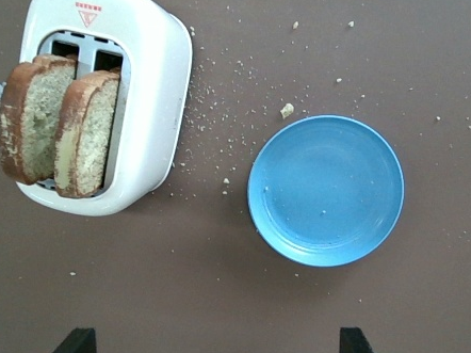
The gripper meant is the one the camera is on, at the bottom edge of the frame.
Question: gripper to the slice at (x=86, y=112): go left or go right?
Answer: left

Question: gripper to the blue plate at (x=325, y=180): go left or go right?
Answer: right

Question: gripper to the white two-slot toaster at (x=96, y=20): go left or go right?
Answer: left

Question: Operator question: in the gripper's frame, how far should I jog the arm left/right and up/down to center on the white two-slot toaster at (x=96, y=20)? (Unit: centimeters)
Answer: 12 centimeters left, 19 centimeters up

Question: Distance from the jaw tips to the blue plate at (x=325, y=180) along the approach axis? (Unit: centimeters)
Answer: 38 centimeters

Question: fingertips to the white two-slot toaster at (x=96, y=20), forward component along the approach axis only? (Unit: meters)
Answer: 0.22 meters

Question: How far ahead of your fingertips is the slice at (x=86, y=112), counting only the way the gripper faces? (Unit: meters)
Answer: 0.16 meters

